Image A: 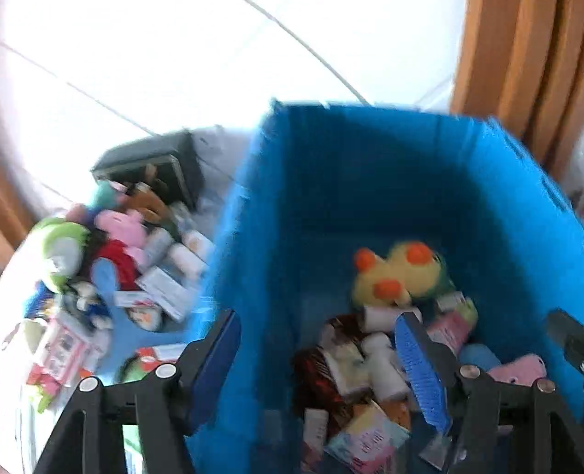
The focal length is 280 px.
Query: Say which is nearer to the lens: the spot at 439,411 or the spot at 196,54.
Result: spot at 439,411
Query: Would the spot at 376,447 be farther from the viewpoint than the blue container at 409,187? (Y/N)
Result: N.
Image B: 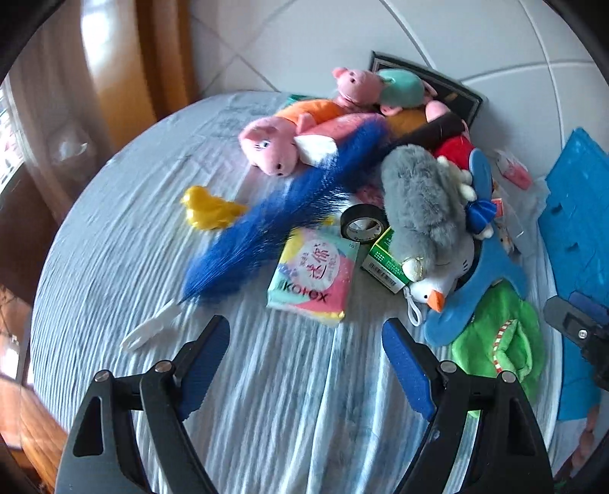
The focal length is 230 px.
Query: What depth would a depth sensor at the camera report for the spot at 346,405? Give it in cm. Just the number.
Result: 19.0
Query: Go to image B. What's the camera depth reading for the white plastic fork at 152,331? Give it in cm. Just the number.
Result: 21.2
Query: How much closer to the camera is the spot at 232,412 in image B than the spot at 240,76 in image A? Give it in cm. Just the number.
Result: 36.6
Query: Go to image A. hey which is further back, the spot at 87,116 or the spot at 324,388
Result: spot at 87,116
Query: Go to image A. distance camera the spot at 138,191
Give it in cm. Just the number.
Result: 55.5
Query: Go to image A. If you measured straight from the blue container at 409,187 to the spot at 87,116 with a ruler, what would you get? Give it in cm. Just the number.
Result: 79.3
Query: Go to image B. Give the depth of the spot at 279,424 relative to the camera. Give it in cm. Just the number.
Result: 17.9
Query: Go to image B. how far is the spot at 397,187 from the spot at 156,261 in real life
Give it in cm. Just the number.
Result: 30.0
